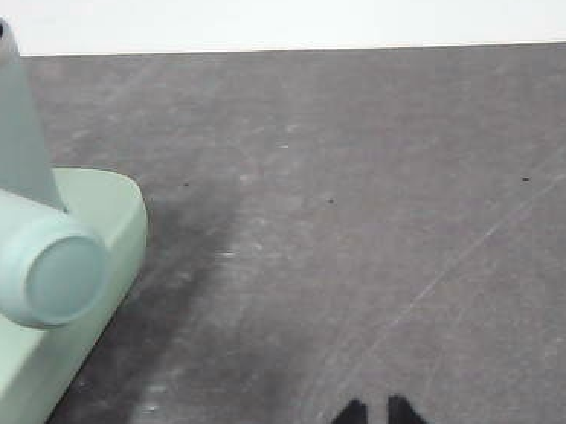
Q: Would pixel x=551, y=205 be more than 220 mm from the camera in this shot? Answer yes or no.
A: yes
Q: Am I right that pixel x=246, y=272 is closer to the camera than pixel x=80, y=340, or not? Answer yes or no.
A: no
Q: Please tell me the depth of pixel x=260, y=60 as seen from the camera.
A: 686 mm
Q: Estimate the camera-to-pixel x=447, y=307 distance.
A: 324 mm
